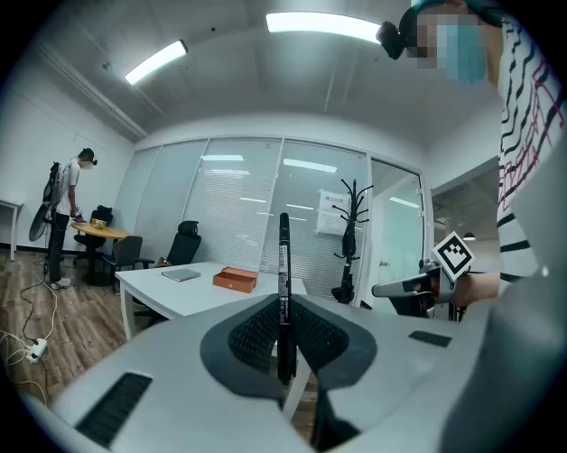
Question: Camera distance of the spot at 198,185?
Answer: Around 5 ft.

Question: Compute the depth of the spot at 200,245 in camera coordinates.
Answer: About 5 ft.

Question: How far back from the lens is the spot at 247,181?
Answer: 5 ft from the camera.

Question: What's the z-distance of the spot at 378,187 from the camera?
Answer: Maybe 5 ft.

Question: Which lies at the greater depth: the spot at 331,243 or the spot at 230,111?
Answer: the spot at 230,111

